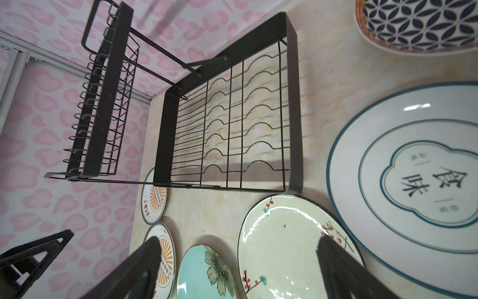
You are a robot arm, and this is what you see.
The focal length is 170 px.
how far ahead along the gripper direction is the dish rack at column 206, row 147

0.341 meters.

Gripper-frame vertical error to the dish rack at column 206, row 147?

Down: 0.107 meters.

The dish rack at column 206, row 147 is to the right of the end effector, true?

No.

